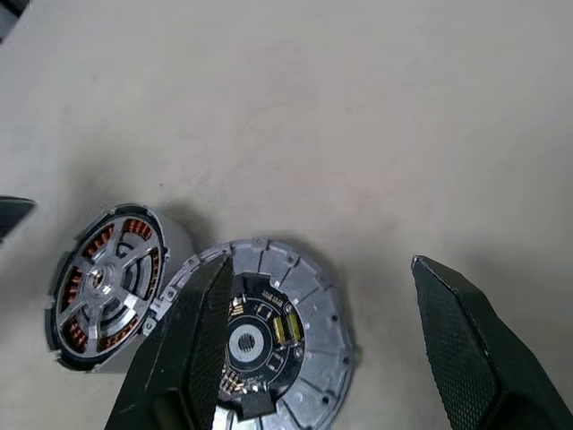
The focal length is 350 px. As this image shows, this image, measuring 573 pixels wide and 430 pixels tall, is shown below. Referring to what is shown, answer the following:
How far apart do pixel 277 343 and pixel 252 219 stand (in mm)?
71

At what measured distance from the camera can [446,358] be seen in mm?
81

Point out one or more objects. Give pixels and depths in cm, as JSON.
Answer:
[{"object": "shiny spoked rotor", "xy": [105, 285], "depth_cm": 18.5}]

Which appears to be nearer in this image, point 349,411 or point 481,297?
point 481,297

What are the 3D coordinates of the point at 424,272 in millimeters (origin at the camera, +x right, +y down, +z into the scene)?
(40, 15, 97)

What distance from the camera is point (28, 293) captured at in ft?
0.820

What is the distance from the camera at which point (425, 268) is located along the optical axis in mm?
97

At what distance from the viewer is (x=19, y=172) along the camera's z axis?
324mm

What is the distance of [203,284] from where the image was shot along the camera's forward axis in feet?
0.277

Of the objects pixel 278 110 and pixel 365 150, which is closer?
pixel 365 150

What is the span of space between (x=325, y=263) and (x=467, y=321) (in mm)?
84

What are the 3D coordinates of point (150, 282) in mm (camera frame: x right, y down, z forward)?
(-64, 31, 173)

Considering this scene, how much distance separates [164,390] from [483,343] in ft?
0.200

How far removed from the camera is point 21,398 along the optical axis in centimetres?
21.1

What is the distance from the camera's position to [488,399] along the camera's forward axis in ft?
0.213

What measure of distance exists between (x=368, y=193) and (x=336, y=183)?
19 millimetres

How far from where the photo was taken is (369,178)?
164mm

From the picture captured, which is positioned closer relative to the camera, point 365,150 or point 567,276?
point 567,276
